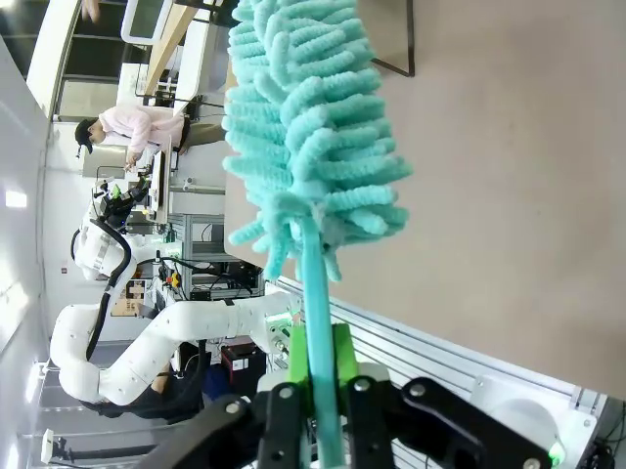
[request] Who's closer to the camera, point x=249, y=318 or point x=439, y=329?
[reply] point x=439, y=329
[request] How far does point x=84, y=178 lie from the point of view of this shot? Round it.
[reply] ~4.97 metres
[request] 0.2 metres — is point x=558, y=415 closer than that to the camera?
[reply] nope
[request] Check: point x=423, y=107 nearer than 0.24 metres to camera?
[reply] nope
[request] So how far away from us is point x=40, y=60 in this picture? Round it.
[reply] ~3.85 metres
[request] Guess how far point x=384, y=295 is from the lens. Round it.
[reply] ~0.56 metres
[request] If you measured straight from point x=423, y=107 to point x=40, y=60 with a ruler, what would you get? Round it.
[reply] ~6.25 metres
